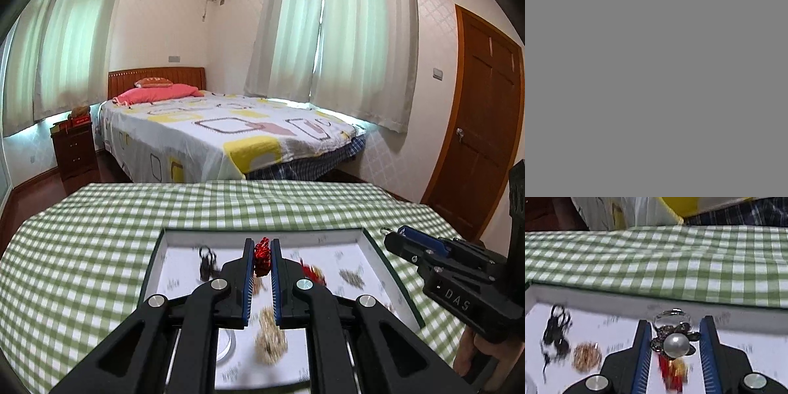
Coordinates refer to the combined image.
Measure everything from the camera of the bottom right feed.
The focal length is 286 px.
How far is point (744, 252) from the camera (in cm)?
43.9
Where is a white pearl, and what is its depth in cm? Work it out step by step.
Position in the image: (675, 344)
Edge pixels: (663, 351), (689, 340)
Apparent span = √((689 − 663)² + (351 − 340)²) = 28 px
Real span ≈ 1.2 cm
Depth = focal length × real span ÷ apparent span = 286 × 1.2 ÷ 28 = 12.3 cm
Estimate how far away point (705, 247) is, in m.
0.454
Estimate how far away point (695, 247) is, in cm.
45.7
